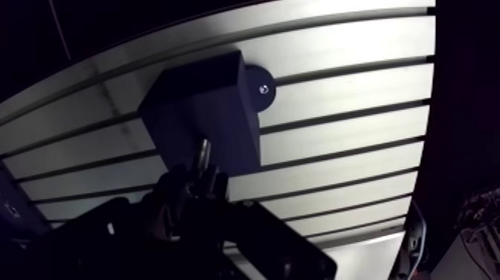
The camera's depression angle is 53 degrees.
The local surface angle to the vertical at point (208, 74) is 0 degrees.
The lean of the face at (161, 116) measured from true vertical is 87 degrees.
